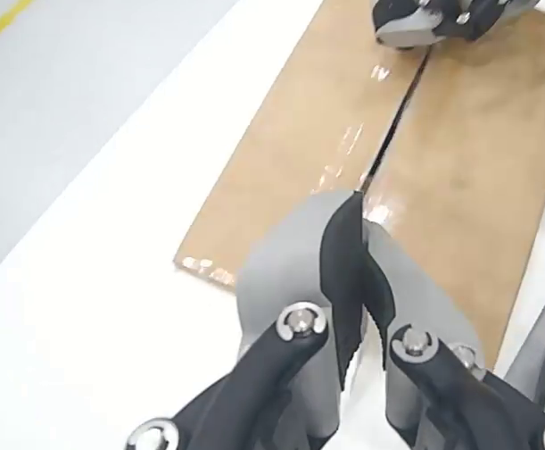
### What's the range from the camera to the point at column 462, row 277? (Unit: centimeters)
26.1 centimeters.

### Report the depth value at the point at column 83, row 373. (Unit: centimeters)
52.5 centimeters.

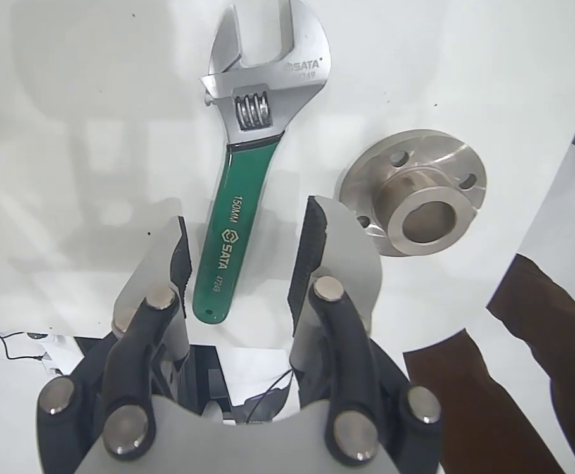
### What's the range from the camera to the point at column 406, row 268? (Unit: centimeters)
15.9 centimeters.

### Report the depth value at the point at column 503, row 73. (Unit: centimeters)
11.0 centimeters.

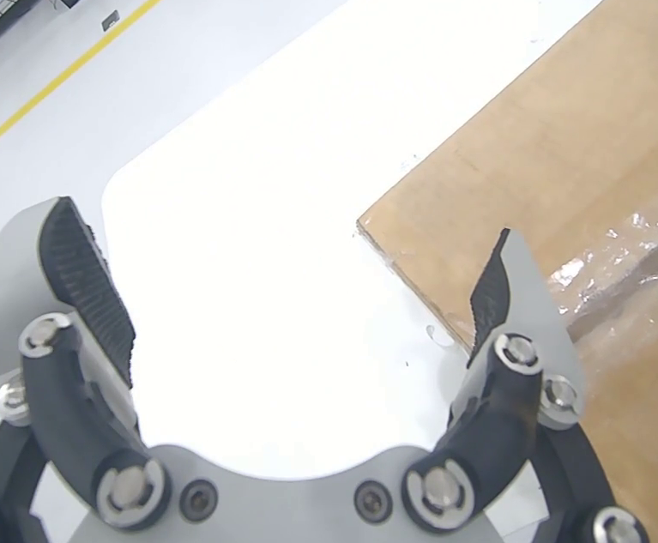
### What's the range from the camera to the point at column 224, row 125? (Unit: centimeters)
54.9 centimeters.

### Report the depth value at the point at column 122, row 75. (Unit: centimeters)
174.9 centimeters.

